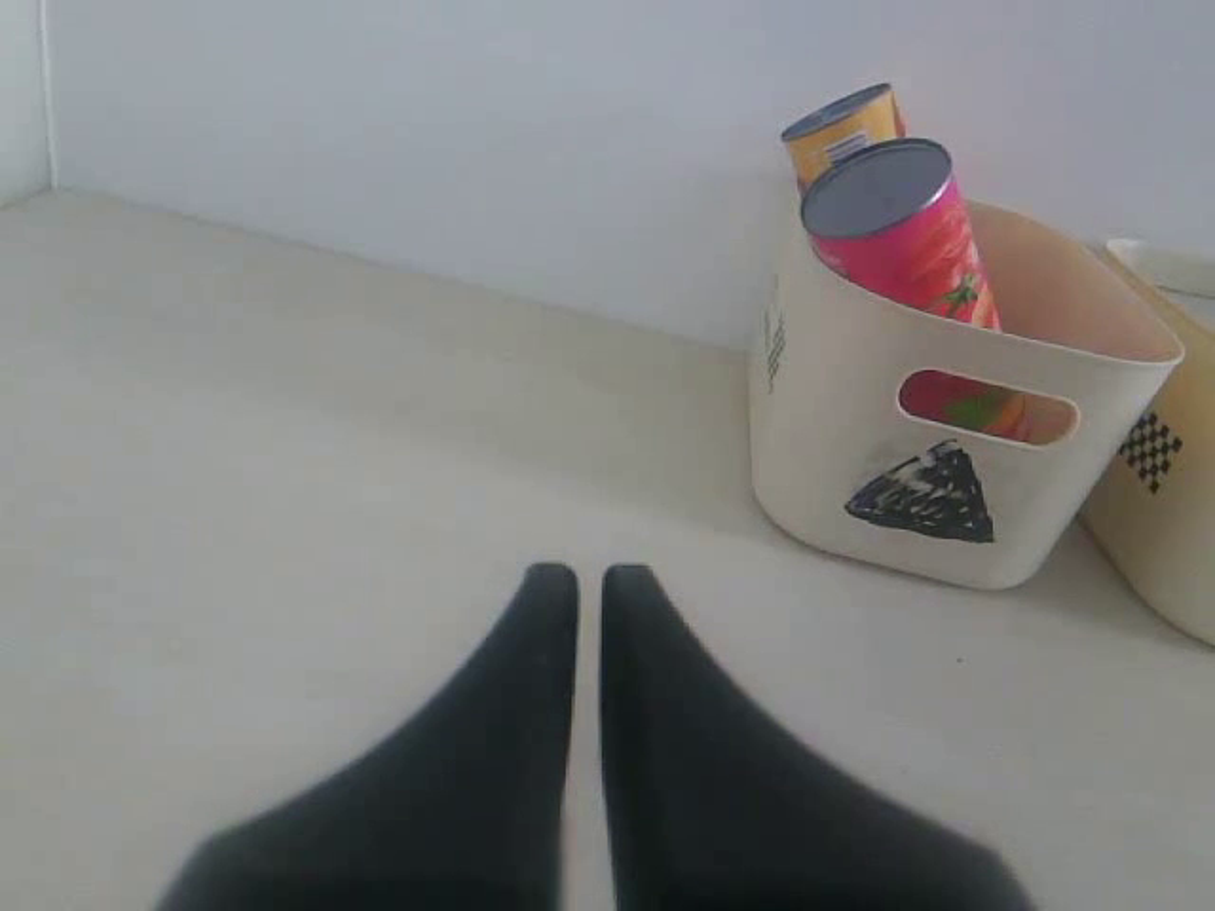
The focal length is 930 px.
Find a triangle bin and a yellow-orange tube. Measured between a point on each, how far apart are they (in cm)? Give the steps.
Triangle bin: pixel (950, 456), depth ≈ 40.8 cm
Yellow-orange tube: pixel (838, 130), depth ≈ 44.3 cm
Offset in the image plane ≈ 15.8 cm
Depth offset = 44.3 − 40.8 = 3.5 cm
Distance = √(offset in the image plane² + depth offset²) = √(15.8² + 3.5²) = 16.2 cm
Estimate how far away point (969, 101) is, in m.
0.556
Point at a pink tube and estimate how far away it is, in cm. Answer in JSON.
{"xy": [912, 230], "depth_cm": 37.5}
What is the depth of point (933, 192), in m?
0.372
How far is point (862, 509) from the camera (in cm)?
44.2
